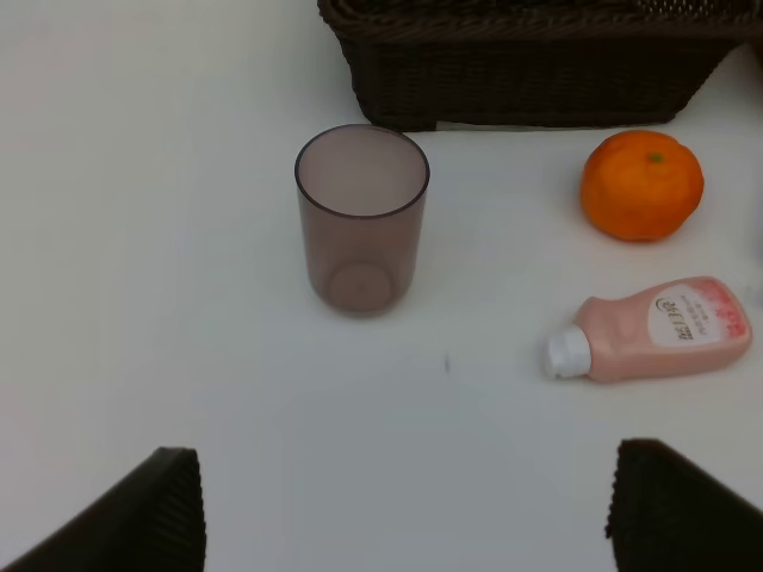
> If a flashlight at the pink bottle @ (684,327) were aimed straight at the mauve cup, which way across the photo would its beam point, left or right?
Left
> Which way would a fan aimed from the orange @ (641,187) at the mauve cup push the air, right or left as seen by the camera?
Left
